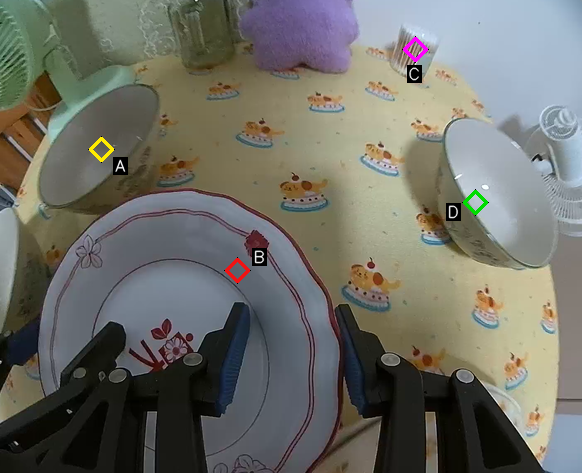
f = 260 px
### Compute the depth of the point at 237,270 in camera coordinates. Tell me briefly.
The camera is 12.6 centimetres from the point at 237,270.

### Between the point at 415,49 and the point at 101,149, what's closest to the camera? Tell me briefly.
The point at 101,149, it seems.

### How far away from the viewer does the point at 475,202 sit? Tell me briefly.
The point at 475,202 sits about 18.0 centimetres away.

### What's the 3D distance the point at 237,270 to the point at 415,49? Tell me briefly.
approx 34.6 centimetres

